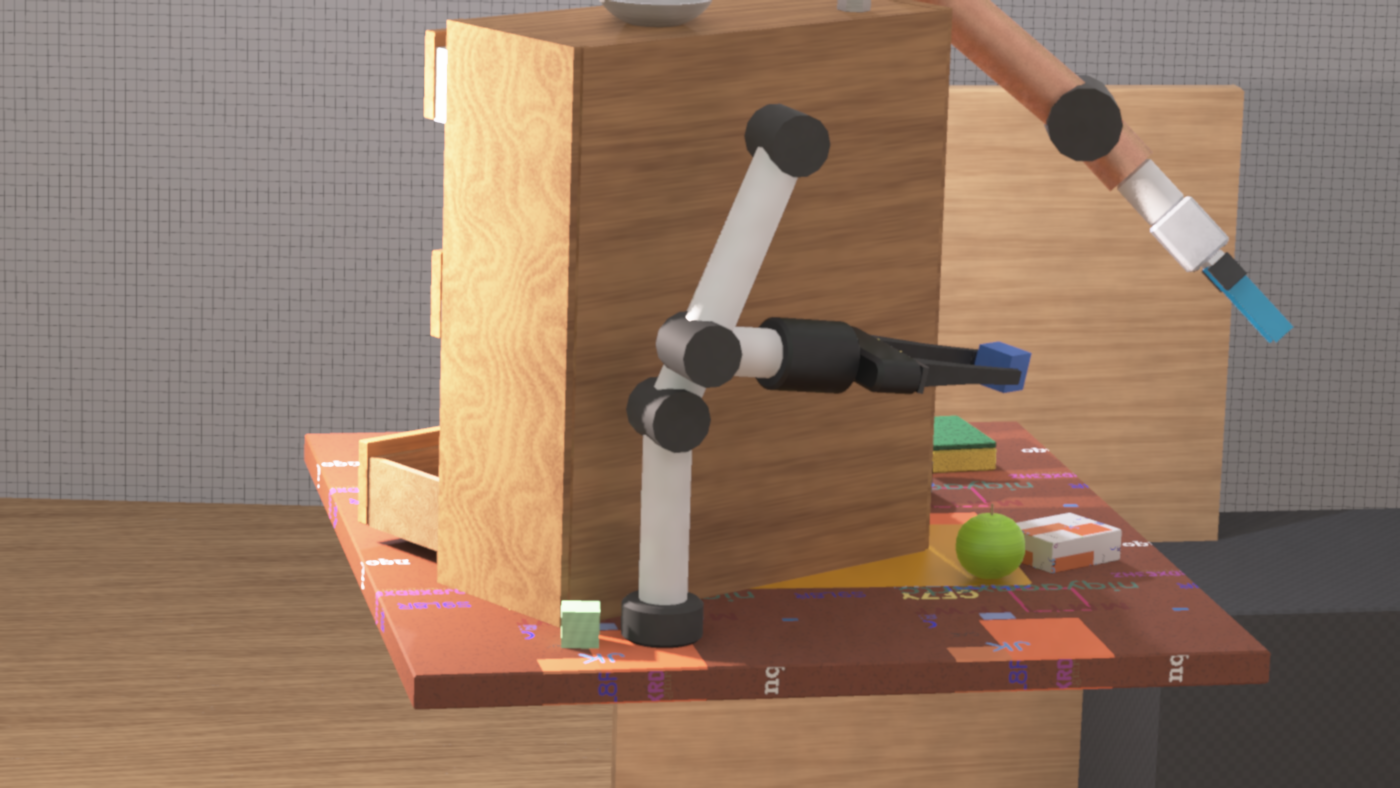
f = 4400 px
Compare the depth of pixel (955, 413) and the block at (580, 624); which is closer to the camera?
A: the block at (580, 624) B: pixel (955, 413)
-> A: the block at (580, 624)
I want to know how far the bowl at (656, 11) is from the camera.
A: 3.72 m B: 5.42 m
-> A: 3.72 m
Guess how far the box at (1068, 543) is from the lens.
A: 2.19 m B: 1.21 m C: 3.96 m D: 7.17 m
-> C: 3.96 m
